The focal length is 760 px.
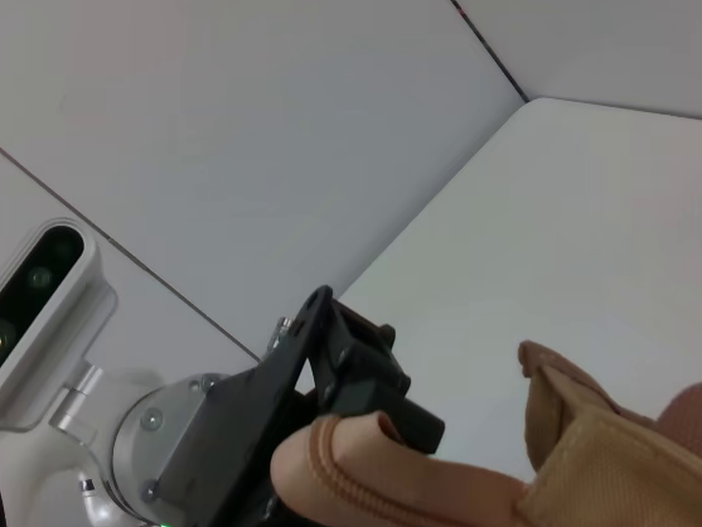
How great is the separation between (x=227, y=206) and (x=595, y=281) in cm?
36.4

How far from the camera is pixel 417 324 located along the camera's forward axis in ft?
2.199

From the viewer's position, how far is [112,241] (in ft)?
2.372

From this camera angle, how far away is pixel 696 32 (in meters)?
0.511

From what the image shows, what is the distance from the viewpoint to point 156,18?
26.81 inches

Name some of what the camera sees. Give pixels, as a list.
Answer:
- food bag [625, 484]
- strap handle [386, 470]

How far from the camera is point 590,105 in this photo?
710mm

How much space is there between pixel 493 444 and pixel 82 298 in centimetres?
31.2

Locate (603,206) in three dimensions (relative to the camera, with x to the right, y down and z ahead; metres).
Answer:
(0.198, -0.045, 0.600)

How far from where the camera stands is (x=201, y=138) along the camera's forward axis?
722 mm

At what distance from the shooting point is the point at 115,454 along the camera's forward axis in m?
0.288

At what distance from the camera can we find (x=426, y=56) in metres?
0.776

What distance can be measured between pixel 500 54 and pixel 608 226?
0.893 feet

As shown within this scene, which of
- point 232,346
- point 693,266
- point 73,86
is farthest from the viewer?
point 232,346

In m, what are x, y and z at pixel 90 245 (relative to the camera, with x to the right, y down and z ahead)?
(-0.105, -0.007, 0.309)

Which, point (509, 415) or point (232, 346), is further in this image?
point (232, 346)

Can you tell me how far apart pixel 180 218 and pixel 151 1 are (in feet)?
0.645

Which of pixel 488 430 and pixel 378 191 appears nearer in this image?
pixel 488 430
